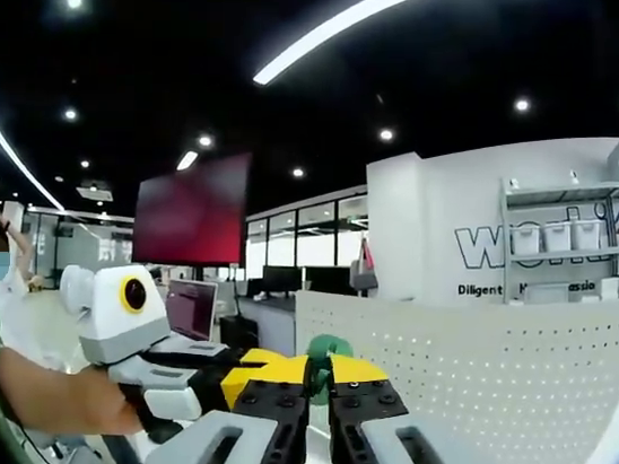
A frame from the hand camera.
Which has more distance from the camera: the spot at pixel (437, 156) or the spot at pixel (352, 195)?
a) the spot at pixel (437, 156) b) the spot at pixel (352, 195)
-> b)
Quick check: how far is the spot at pixel (437, 156) from the spot at pixel (385, 287)?
a) 178 centimetres b) 372 centimetres
-> a)
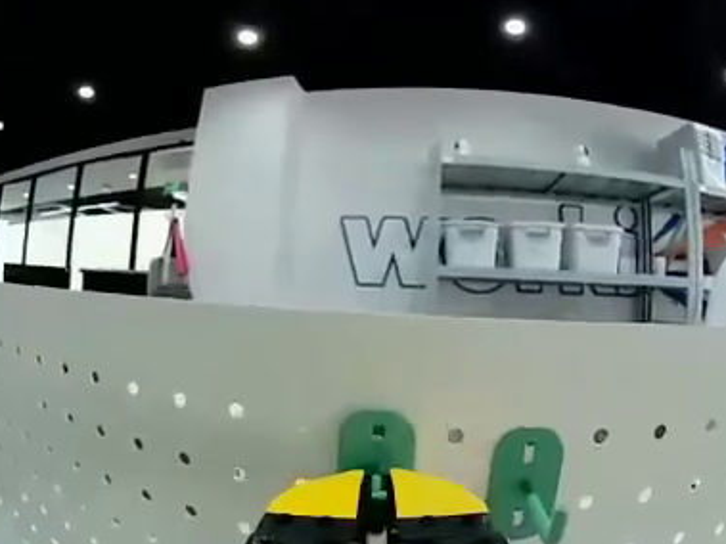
Which has more distance from the camera: the spot at pixel (320, 483) or the spot at pixel (148, 454)?
a) the spot at pixel (320, 483) b) the spot at pixel (148, 454)
-> b)
Quick check: how far is the spot at pixel (550, 481) from the spot at pixel (635, 234)?
a) 2259 centimetres b) 286 centimetres c) 569 centimetres d) 1134 centimetres
-> b)
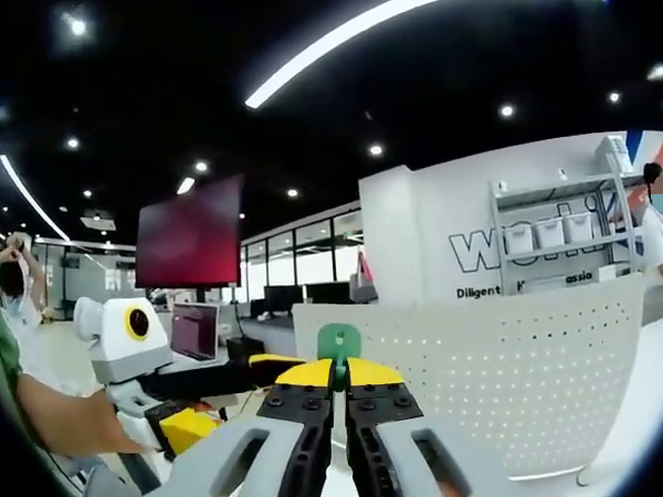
Which has more distance from the camera: the spot at pixel (402, 298) or the spot at pixel (467, 312)?
a) the spot at pixel (402, 298) b) the spot at pixel (467, 312)
-> a)
Quick check: how far is the spot at pixel (370, 279) from the spot at pixel (416, 168)?
a) 160 centimetres b) 87 centimetres
-> a)
